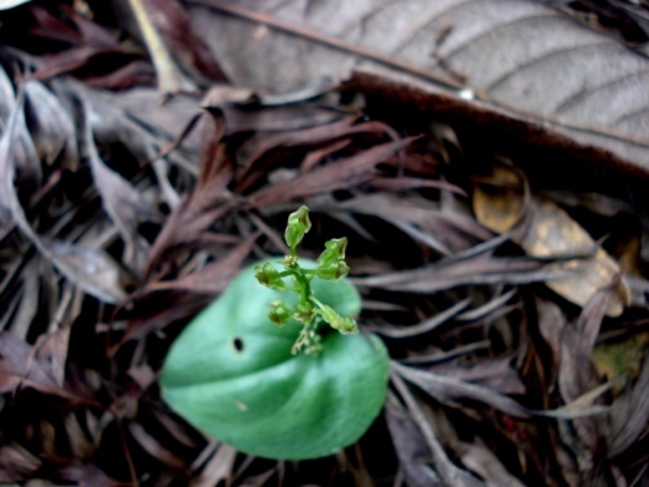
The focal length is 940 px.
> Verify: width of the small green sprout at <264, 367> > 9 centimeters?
no
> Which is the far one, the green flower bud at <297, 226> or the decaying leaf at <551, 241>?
the decaying leaf
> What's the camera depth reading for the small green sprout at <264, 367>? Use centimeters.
19.3 centimeters
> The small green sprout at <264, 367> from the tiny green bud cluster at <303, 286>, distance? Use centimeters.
3.4 centimeters
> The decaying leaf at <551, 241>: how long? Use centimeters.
4.2 centimeters
